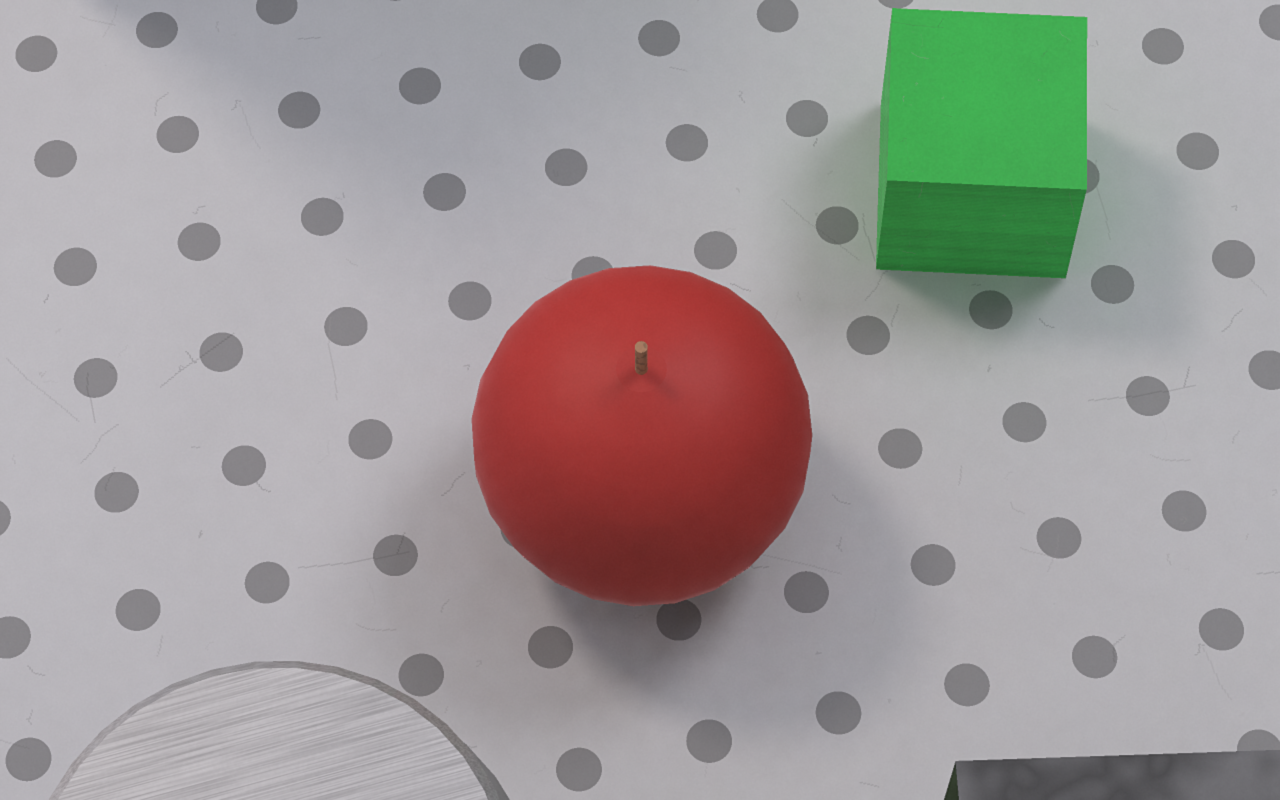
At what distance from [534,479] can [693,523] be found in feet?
0.11

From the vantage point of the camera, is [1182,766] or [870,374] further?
[870,374]

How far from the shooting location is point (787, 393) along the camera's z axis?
727 mm

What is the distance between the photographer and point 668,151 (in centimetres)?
80.7

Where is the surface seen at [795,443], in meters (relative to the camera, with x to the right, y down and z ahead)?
(0.031, 0.009, 0.727)

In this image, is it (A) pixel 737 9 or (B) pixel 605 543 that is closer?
(B) pixel 605 543

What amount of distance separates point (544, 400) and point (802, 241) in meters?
0.10

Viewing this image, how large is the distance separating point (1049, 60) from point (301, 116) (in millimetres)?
169

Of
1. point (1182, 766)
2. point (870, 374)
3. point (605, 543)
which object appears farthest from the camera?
point (870, 374)

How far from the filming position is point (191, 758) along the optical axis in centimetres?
60.3

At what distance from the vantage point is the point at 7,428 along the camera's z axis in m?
0.78

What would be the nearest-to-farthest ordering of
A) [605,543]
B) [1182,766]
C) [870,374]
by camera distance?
[1182,766], [605,543], [870,374]

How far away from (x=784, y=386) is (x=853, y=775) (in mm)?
84

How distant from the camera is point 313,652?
758 mm

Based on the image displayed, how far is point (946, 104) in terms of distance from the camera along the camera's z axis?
0.76 metres

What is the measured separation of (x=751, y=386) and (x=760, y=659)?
6.9cm

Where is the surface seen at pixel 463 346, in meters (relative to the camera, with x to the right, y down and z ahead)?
(-0.038, -0.012, 0.787)

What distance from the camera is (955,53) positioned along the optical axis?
0.77m

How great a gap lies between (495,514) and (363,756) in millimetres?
138

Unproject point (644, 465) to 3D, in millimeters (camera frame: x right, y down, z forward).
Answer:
(1, 13, 710)

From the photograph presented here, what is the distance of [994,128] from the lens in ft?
2.50

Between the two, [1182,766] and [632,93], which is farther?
[632,93]

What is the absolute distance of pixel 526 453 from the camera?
718mm
